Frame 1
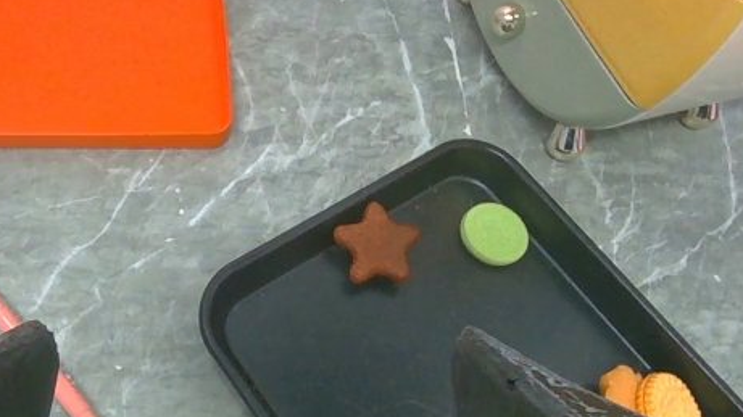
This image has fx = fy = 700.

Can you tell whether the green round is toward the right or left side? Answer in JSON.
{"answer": "right"}
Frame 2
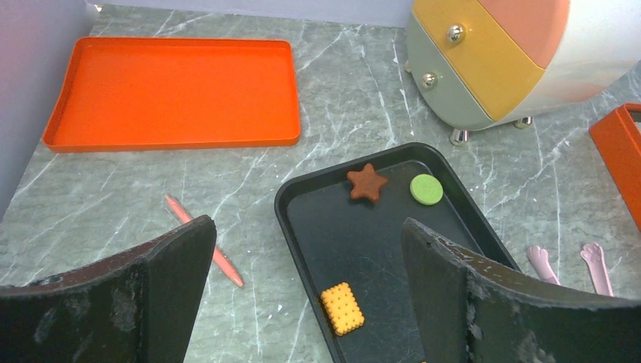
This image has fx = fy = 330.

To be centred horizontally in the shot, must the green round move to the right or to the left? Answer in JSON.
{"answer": "left"}
